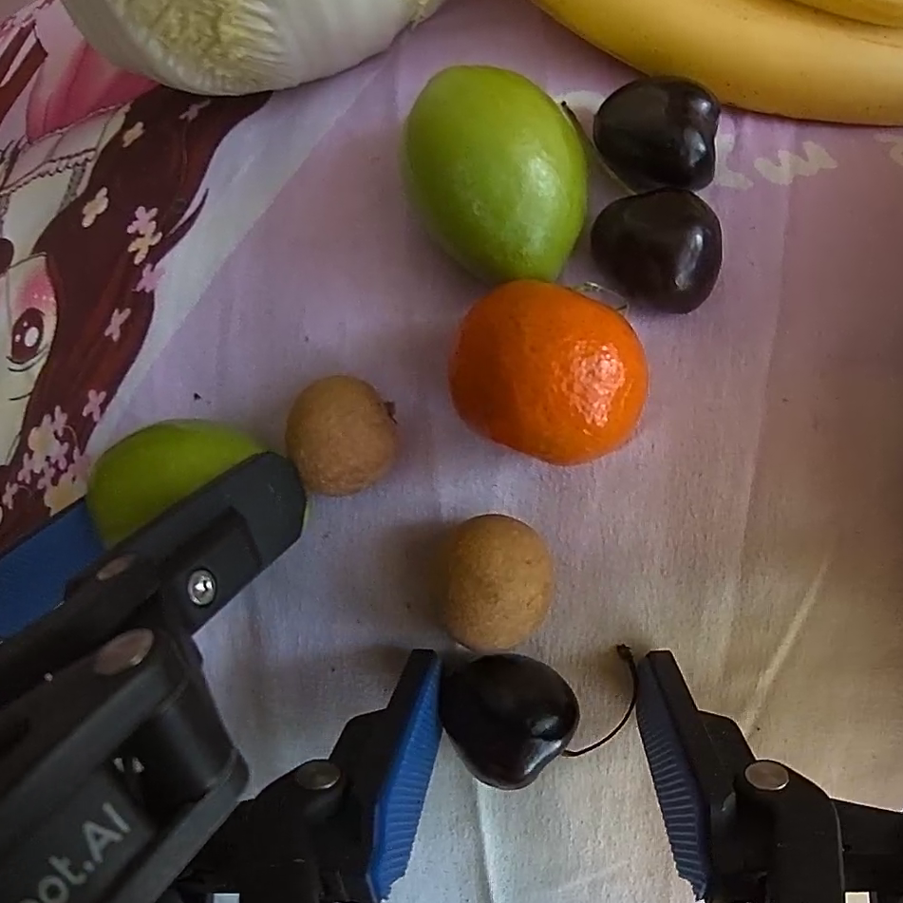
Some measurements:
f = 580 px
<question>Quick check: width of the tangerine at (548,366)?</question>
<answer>Around 3.5 cm, I'd say.</answer>
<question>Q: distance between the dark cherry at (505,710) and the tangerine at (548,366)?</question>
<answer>They're about 6.5 cm apart.</answer>
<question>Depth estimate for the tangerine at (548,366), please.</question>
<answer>I'd estimate 9.4 cm.</answer>
